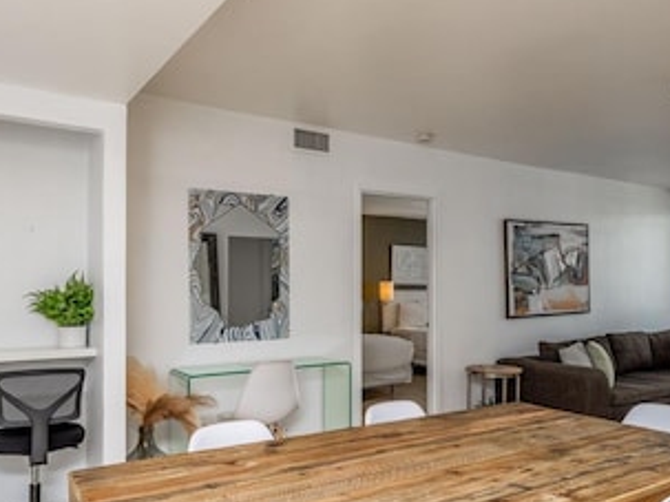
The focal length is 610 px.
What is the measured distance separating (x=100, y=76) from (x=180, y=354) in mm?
1822

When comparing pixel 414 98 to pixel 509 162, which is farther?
pixel 509 162

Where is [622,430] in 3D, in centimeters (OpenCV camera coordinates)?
(104, 65, 210)

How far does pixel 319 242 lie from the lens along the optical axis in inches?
183

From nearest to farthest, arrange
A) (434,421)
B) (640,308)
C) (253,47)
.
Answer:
(434,421)
(253,47)
(640,308)

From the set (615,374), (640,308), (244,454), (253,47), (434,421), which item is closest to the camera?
(244,454)

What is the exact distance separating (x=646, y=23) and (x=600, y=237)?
14.1 ft

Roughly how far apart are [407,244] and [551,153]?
3852mm

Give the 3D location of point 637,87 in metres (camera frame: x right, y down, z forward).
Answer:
(1.82, -0.97, 3.58)

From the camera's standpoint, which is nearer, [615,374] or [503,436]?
[503,436]

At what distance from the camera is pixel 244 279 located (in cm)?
430

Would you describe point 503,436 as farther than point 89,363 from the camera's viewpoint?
No

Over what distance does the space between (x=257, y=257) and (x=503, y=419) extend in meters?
2.46

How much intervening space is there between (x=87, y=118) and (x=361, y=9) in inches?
62.4

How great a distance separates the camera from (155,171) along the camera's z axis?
13.2ft

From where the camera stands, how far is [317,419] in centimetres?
450

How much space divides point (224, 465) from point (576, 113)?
3512 millimetres

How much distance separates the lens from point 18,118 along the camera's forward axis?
3173 millimetres

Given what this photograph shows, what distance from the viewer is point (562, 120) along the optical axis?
435 cm

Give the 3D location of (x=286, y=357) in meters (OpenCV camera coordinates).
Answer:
(-0.33, 0.78, 4.44)

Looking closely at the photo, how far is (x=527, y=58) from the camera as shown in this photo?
319 centimetres

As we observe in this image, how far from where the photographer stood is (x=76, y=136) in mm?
3835

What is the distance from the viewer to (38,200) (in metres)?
3.73
